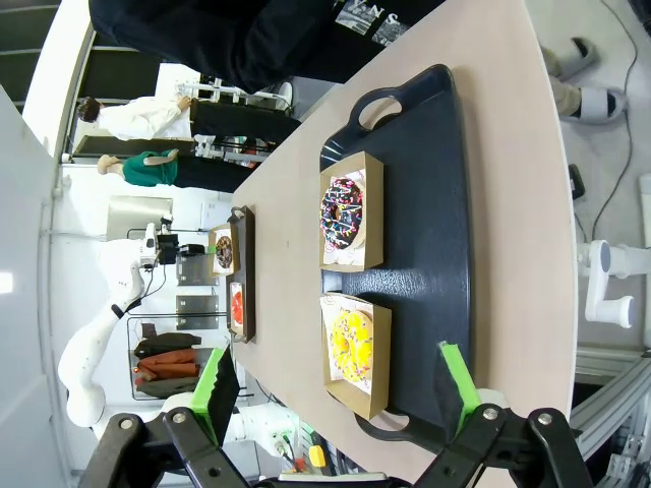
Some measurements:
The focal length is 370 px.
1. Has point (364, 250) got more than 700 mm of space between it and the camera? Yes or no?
No.
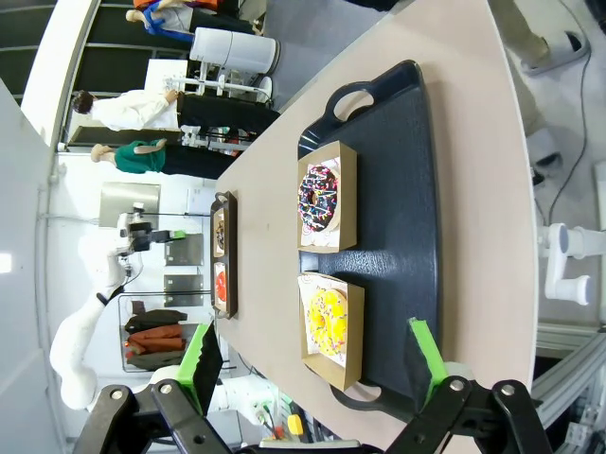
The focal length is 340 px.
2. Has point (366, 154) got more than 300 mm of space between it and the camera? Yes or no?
Yes.
